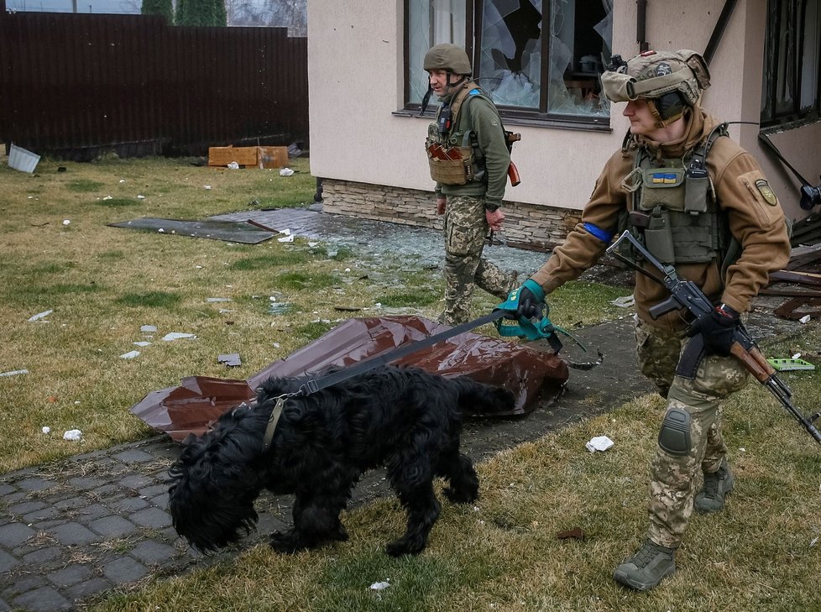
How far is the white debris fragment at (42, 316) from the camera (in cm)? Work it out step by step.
Endpoints: (28, 320), (53, 311)
Actual size ≈ 21.7 cm
Size in pixels = √((53 − 28)² + (320 − 311)²) = 27 px
Focal length ≈ 980 px
Distance = focal length × actual size / size in pixels = 980 × 21.7 / 27 = 787.6 cm
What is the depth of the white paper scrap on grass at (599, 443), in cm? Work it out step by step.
Endpoints: (585, 445), (613, 442)
Actual size ≈ 15.9 cm
Size in pixels = √((613 − 585)² + (445 − 442)²) = 28 px
Distance = focal length × actual size / size in pixels = 980 × 15.9 / 28 = 556.5 cm
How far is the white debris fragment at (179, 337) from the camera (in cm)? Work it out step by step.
Endpoints: (162, 339), (195, 335)
Actual size ≈ 26.1 cm
Size in pixels = √((195 − 162)² + (339 − 335)²) = 33 px
Distance = focal length × actual size / size in pixels = 980 × 26.1 / 33 = 775.1 cm
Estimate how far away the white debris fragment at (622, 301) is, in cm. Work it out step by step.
Endpoints: (611, 303), (634, 300)
Actual size ≈ 20.4 cm
Size in pixels = √((634 − 611)² + (303 − 300)²) = 23 px
Distance = focal length × actual size / size in pixels = 980 × 20.4 / 23 = 869.2 cm
